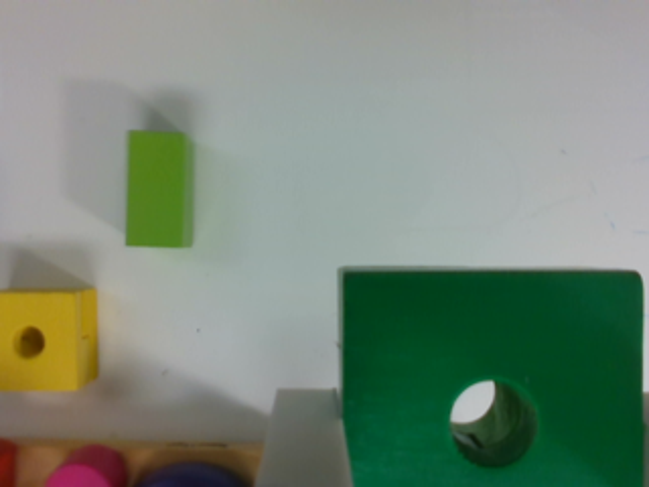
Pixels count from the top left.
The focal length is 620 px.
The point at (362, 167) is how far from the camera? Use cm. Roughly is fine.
35
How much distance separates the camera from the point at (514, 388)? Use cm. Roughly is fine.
12
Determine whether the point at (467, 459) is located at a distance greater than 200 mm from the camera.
Nope
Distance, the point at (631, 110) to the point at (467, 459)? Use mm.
291
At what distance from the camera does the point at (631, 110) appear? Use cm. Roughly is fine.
35
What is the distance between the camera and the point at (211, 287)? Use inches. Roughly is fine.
14
